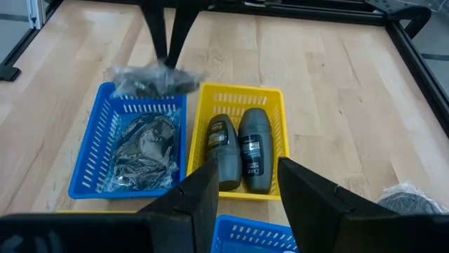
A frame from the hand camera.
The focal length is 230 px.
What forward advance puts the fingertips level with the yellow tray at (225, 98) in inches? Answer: ~9 inches.
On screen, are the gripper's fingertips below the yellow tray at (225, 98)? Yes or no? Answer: Yes.
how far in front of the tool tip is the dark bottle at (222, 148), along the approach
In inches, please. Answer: ~6 inches.
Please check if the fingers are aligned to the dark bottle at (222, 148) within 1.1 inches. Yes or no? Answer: No.
